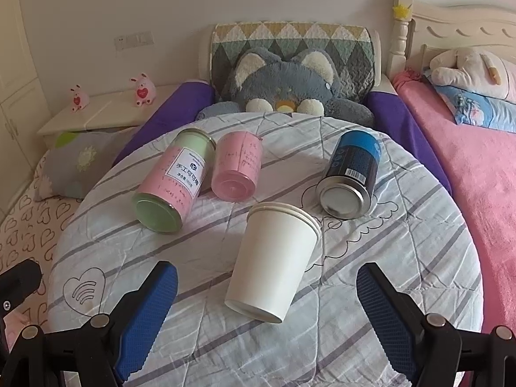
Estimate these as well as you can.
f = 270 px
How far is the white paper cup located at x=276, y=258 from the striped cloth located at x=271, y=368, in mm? 97
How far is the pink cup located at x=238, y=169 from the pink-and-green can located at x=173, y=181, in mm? 74
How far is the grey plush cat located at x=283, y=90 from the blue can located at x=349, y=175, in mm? 707
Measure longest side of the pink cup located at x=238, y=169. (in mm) 90
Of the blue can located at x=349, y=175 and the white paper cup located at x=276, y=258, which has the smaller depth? white paper cup
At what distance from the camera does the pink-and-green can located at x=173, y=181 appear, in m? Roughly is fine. 0.29
